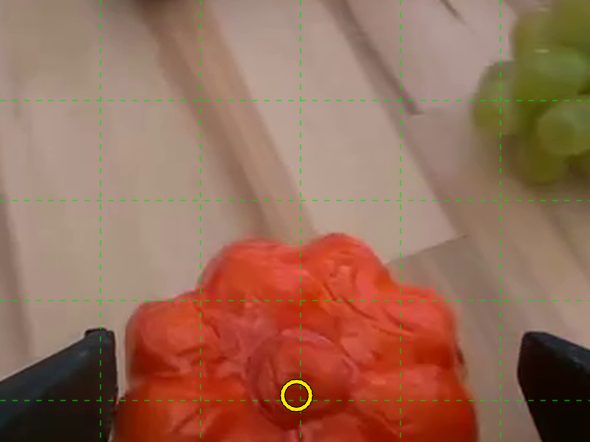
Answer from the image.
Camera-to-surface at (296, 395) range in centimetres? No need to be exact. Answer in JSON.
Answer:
{"estimate_cm": 10}
